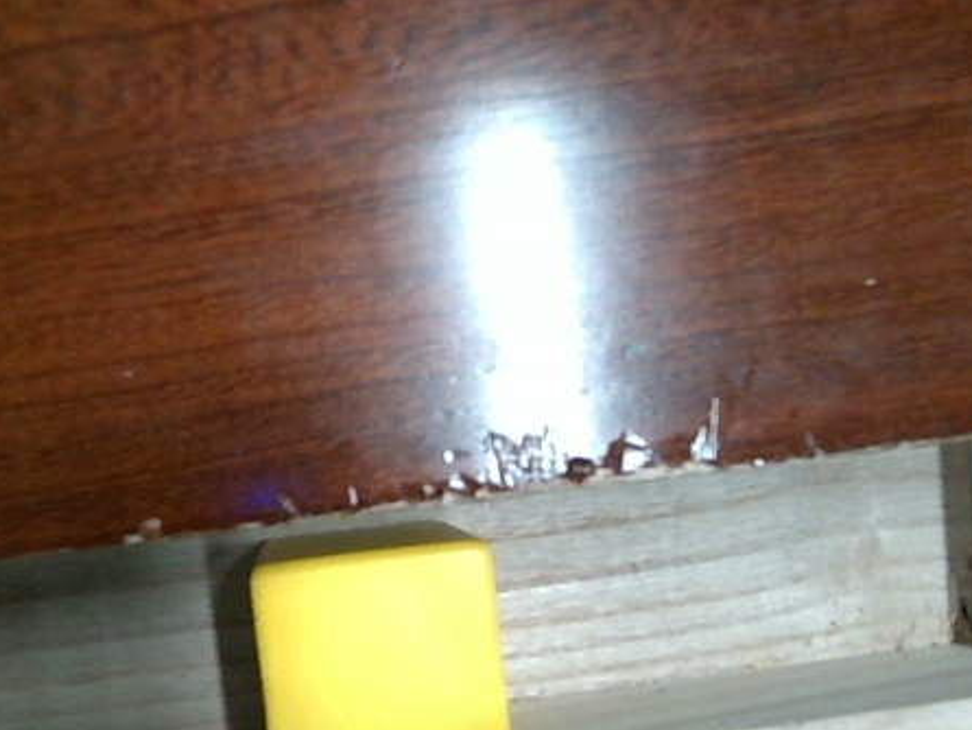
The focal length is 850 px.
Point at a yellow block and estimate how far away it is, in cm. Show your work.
Location: (376, 619)
Endpoints: (263, 673), (499, 645)
Span in the image = sqrt((499 - 263)^2 + (673 - 645)^2) = 238 px
Real span ≈ 5.1 cm
Distance from the camera = focal length * real span / span in the image = 850 * 5.1 / 238 = 18.2 cm
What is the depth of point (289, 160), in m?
0.13
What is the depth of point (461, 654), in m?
0.18
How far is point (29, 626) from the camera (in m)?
0.22
